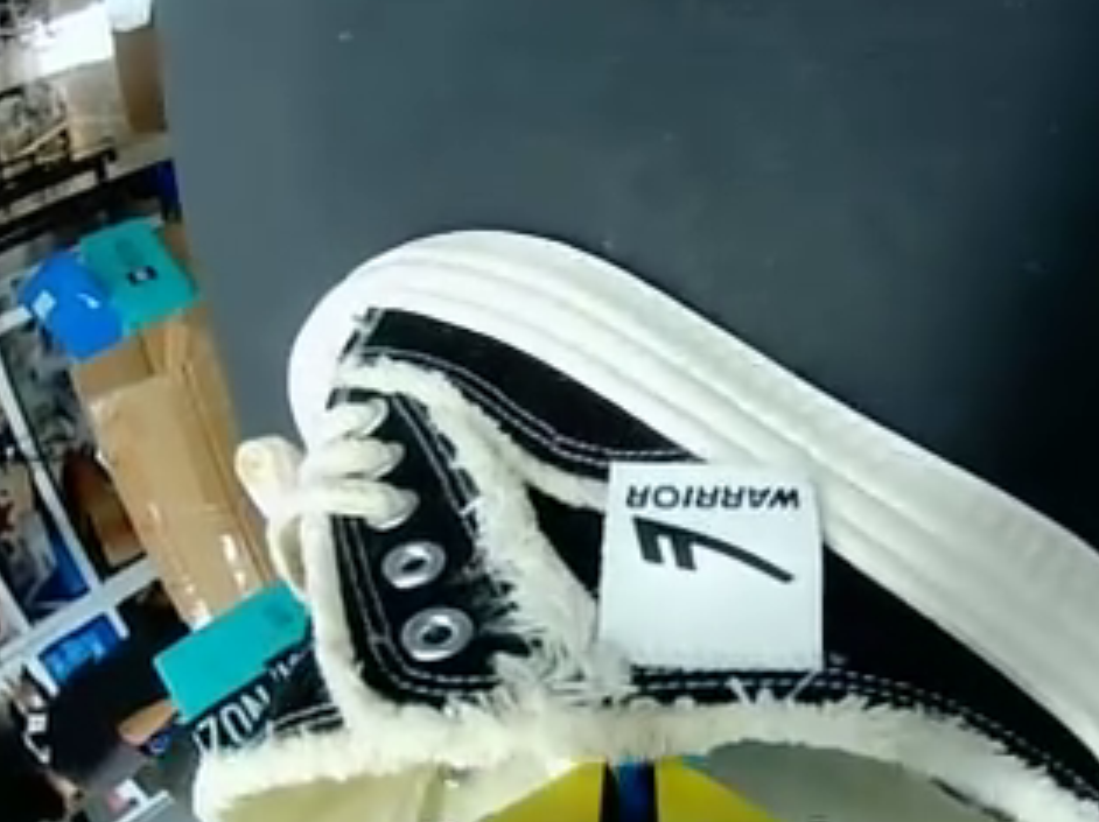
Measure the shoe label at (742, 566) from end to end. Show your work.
Physical size ≈ 3.4 cm
Endpoints: (603, 566), (820, 566)
Apparent size = 820 - 603 = 217 px
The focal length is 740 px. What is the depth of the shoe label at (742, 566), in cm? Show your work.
Depth = focal length * physical size / apparent size = 740 * 3.4 / 217 = 11.6 cm
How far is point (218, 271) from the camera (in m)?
0.392
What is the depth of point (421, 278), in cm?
17.6
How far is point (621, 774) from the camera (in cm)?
10.4
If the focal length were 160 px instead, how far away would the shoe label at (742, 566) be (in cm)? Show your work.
Depth = focal length * physical size / apparent size = 160 * 3.4 / 217 = 2.5 cm
